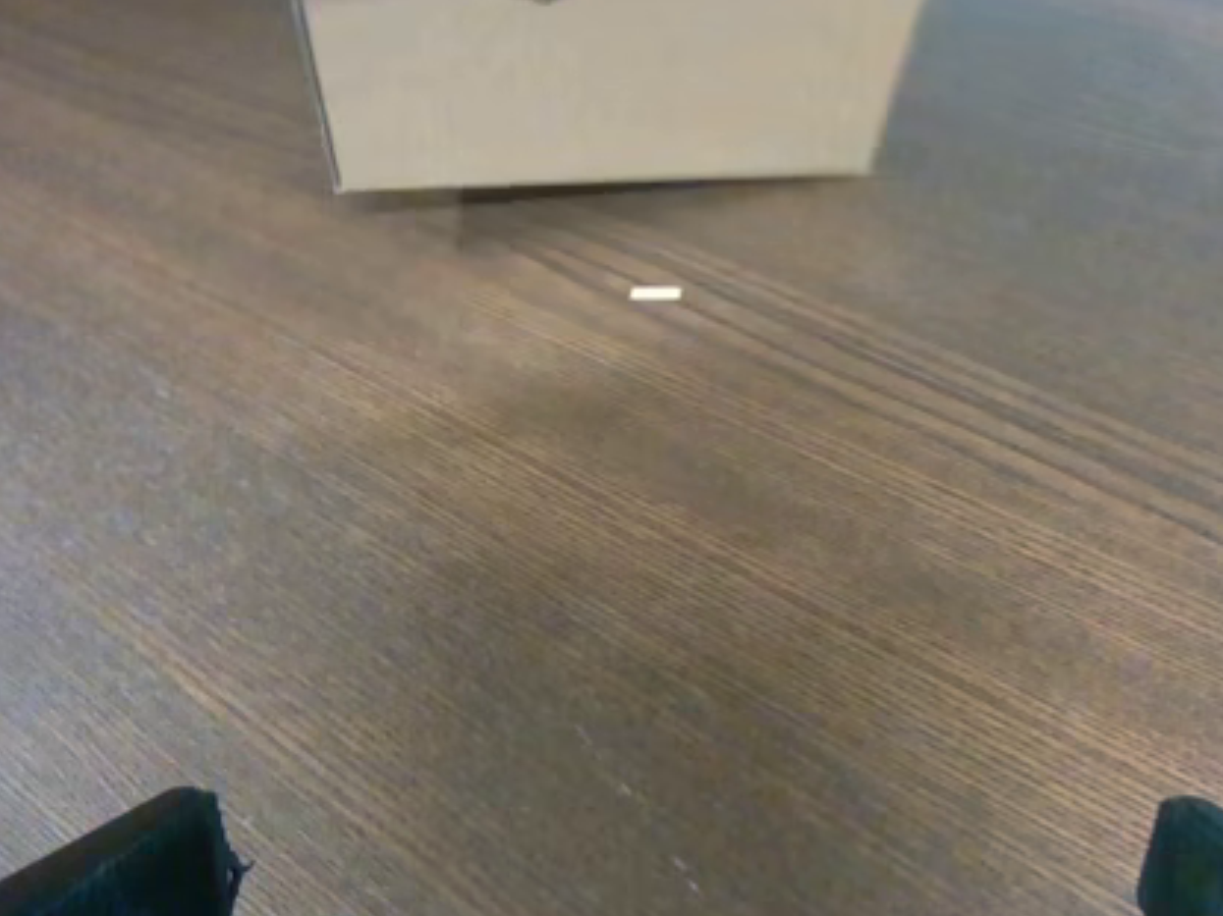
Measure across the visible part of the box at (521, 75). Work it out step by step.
Actual size: about 18.8 cm
Edge pixels: (313, 75), (897, 75)
Size in pixels = 897 - 313 = 584 px
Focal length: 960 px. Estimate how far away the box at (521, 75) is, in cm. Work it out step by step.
Depth = focal length * actual size / size in pixels = 960 * 18.8 / 584 = 30.9 cm
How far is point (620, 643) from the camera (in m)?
0.241
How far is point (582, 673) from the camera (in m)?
0.236
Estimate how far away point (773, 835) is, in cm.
20.9
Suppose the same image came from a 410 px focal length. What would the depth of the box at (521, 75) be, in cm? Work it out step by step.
Depth = focal length * actual size / size in pixels = 410 * 18.8 / 584 = 13.2 cm
